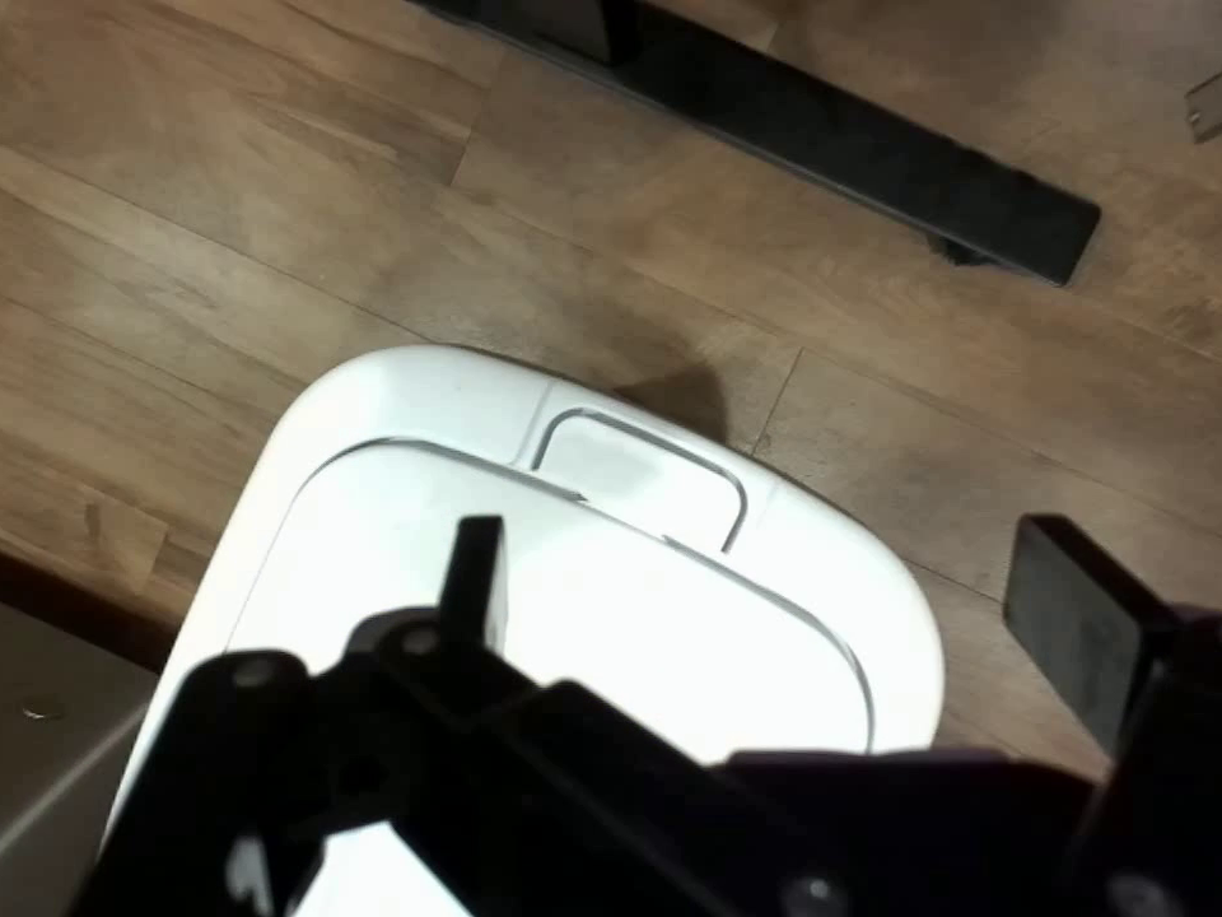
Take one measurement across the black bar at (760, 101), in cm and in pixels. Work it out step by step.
True span ≈ 8.0 cm
Edges: (740, 146), (778, 62)
Apparent span = √((778 - 740)² + (146 - 62)²) = 92 px
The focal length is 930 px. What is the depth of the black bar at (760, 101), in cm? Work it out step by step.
Depth = focal length · true span / apparent span = 930 · 8.0 / 92 = 80.9 cm
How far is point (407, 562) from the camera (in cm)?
38.9
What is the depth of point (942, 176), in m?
0.845
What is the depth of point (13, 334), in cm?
102.9
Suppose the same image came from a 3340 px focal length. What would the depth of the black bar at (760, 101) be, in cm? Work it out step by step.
Depth = focal length · true span / apparent span = 3340 · 8.0 / 92 = 290.4 cm
